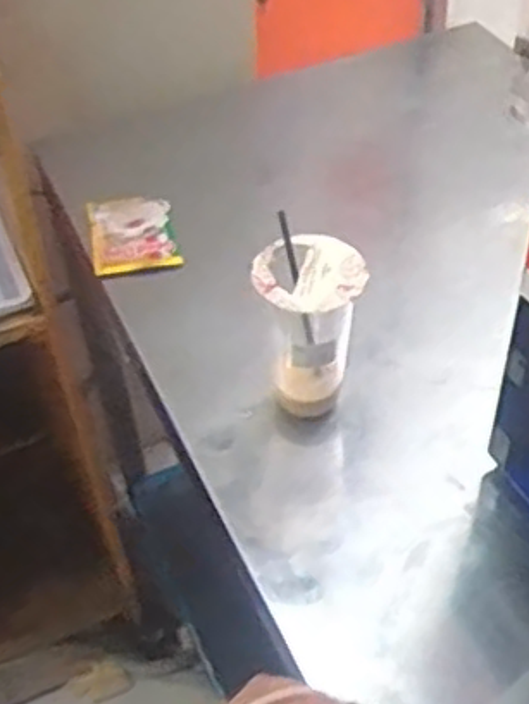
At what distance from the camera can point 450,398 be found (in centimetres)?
89.0

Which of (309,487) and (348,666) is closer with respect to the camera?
(348,666)

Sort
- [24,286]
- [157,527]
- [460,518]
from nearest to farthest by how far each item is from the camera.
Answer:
[460,518] → [24,286] → [157,527]

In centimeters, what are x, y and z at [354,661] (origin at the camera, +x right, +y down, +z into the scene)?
(6.5, 22.3, 70.4)

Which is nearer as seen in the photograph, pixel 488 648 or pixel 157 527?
pixel 488 648

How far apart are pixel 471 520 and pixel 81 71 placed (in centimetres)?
88.9

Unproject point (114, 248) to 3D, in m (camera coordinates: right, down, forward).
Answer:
(-0.153, -0.106, 0.996)

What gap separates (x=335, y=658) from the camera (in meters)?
0.71

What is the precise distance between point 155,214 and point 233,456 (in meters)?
0.30

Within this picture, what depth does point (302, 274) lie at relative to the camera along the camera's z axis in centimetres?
77.5

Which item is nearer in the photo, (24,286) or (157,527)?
(24,286)

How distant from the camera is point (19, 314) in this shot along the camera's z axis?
1.02 meters

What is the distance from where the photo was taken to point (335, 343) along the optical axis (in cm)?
79.9

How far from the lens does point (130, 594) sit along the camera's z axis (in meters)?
1.42

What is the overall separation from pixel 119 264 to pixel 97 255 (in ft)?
0.09

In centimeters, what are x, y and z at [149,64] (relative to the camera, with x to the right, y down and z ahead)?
(-17.0, -42.6, 142.4)

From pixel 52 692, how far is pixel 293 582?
913mm

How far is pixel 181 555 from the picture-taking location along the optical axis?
5.081 feet

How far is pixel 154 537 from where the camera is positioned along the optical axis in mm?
1573

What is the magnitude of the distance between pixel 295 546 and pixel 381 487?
9.6cm

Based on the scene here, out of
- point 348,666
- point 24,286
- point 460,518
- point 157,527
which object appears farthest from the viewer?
point 157,527

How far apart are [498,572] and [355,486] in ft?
0.47

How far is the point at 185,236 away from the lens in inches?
40.40
